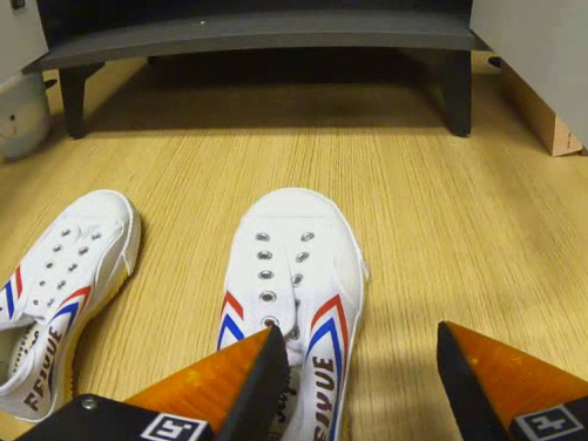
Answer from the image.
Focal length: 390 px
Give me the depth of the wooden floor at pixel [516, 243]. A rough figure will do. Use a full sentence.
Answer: The z-distance from the camera to the wooden floor at pixel [516, 243] is 26cm.
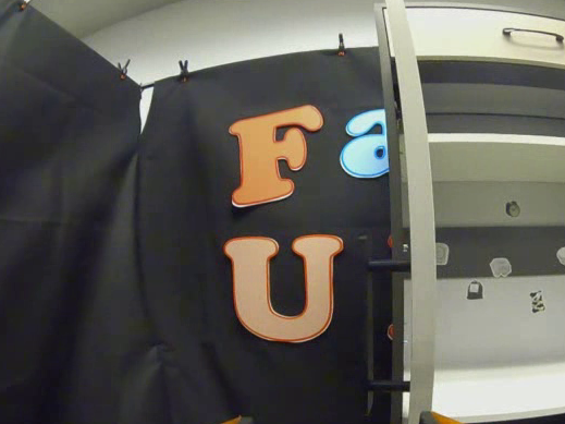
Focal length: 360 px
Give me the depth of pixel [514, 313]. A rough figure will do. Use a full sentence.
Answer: The z-distance from the camera to pixel [514, 313] is 55cm.
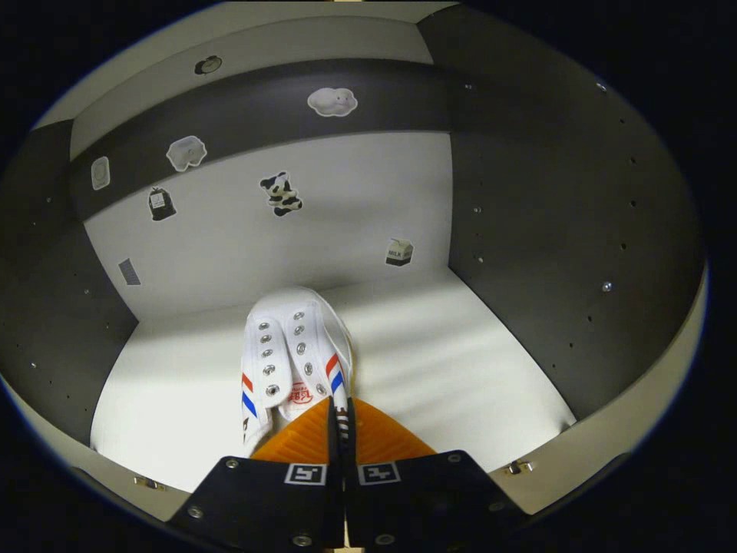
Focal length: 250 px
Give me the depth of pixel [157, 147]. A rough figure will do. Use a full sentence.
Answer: The z-distance from the camera to pixel [157, 147] is 15cm.
